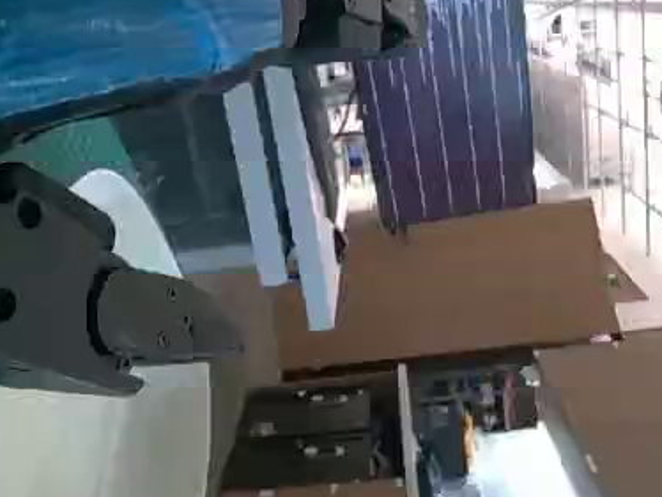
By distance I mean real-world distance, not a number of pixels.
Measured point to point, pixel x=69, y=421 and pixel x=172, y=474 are 0.3 feet apart.
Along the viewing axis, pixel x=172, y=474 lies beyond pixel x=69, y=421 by 0.2 feet.
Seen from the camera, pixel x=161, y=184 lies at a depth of 5.6 feet.
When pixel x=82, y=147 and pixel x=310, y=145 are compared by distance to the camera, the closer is pixel x=82, y=147.
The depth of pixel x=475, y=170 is 5.2 feet.
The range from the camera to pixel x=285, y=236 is 4.9 feet.
